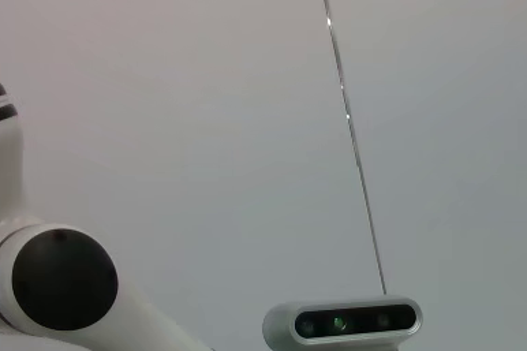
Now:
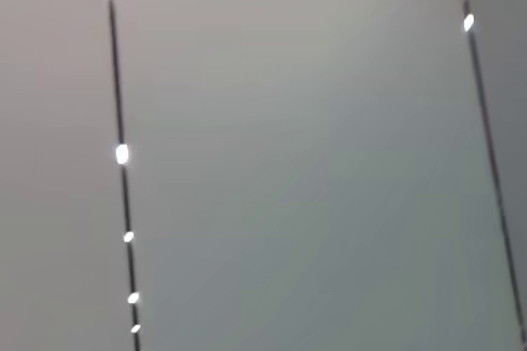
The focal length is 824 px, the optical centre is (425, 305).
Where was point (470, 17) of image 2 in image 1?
out of view
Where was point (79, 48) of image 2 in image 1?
out of view
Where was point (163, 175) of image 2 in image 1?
out of view
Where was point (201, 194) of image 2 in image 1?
out of view
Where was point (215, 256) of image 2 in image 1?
[400, 2]
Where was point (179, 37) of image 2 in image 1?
out of view
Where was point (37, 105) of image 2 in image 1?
out of view
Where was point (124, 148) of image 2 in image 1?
out of view
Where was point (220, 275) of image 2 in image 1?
[407, 20]
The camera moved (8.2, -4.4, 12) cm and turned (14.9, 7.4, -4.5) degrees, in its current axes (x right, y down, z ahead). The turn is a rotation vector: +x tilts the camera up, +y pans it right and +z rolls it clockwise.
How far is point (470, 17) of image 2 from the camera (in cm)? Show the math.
Match in image 1: out of view, so can't triangulate
Depth by eye ~ 102.6 cm
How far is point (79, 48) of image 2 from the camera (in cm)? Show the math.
Match in image 1: out of view, so can't triangulate
Depth by eye ~ 84.1 cm
